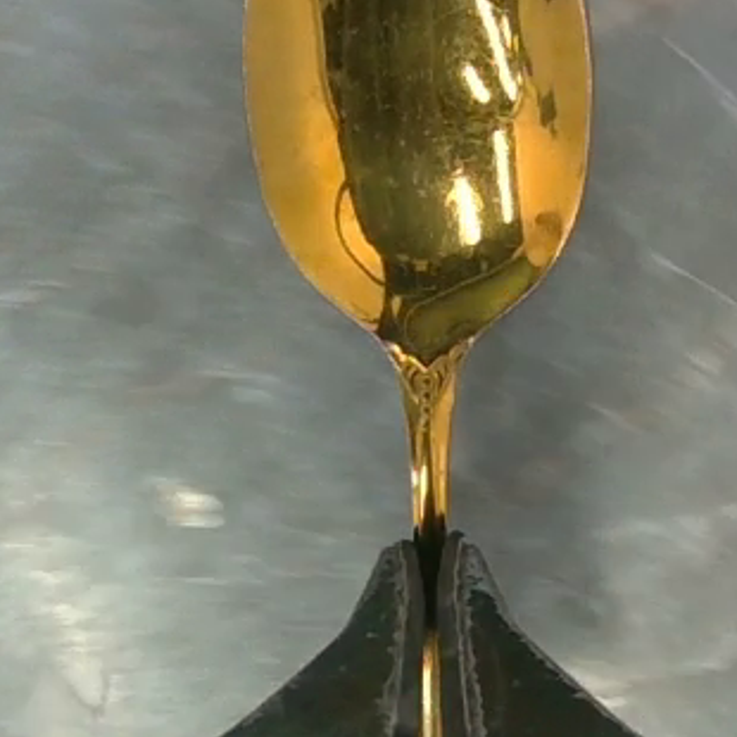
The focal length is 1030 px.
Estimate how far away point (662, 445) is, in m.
0.164
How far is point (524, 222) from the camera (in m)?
0.129
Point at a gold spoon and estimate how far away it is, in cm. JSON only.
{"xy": [412, 41], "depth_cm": 12.1}
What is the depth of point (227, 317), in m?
0.161
